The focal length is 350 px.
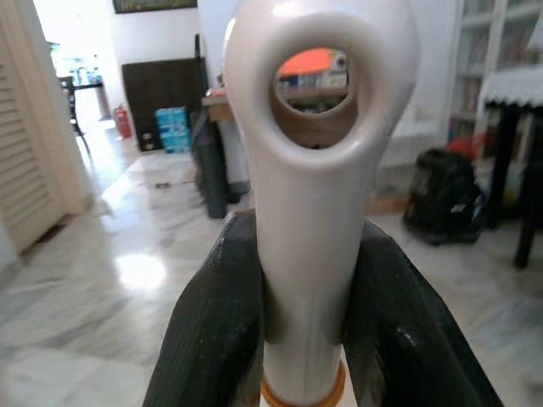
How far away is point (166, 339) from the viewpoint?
2.42 inches

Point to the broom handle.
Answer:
(316, 170)

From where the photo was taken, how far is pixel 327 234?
6.1cm

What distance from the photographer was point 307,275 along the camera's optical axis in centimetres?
6.5

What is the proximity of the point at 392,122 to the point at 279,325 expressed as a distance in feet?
0.16

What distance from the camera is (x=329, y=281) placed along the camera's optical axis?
0.07m

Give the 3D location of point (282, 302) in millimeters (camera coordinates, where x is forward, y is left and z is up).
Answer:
(70, -2, -21)

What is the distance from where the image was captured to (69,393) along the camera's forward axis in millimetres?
931

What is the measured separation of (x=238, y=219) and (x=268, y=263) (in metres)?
0.01

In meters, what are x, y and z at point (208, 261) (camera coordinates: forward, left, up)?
(0.071, 0.014, -0.012)

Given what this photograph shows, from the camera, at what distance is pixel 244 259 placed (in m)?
0.07

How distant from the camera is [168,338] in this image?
0.06m

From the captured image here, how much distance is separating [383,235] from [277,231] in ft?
0.09

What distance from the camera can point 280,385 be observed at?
90mm
